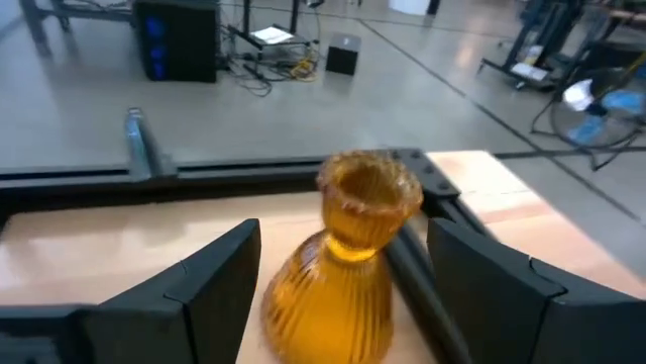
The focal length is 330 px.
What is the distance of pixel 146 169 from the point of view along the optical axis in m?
0.201

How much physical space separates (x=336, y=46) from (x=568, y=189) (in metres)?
2.027

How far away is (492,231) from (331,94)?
2369mm

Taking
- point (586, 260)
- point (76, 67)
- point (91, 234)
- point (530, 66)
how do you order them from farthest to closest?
point (530, 66) → point (76, 67) → point (586, 260) → point (91, 234)

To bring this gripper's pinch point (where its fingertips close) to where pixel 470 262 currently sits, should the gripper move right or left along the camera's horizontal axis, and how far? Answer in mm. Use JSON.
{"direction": "right", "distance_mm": 28}

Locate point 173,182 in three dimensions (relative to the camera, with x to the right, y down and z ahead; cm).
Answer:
(-9.4, 0.2, 20.8)

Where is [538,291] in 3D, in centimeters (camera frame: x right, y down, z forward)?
(4.2, 2.2, 6.3)

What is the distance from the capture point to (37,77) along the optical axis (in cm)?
197.9

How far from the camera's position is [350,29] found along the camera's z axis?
13.308 ft

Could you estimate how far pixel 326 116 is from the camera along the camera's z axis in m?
2.221

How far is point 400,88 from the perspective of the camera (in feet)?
9.290

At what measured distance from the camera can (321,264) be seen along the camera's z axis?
0.147 metres

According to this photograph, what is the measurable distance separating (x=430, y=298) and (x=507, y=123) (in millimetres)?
2850

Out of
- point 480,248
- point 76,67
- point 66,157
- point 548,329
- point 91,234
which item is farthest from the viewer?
point 76,67

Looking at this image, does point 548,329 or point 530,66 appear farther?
point 530,66

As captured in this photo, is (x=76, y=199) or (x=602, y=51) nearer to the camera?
(x=76, y=199)

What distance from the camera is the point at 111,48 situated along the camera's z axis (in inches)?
98.61

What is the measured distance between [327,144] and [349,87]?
936 mm

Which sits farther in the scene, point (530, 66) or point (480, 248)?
point (530, 66)

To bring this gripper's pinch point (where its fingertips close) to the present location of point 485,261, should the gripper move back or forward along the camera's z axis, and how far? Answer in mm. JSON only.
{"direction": "back", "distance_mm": 31}

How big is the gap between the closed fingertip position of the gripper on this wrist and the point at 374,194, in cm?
2.3

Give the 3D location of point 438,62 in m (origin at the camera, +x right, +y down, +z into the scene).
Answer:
(1.294, -1.288, 3.609)

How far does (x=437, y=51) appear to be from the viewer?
3.939 meters

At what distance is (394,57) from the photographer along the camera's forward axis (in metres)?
3.501

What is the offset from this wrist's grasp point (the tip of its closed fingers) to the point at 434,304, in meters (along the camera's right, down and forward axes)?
(0.048, 0.046, 0.059)

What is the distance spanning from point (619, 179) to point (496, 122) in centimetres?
86.4

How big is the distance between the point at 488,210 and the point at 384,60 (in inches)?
132.53
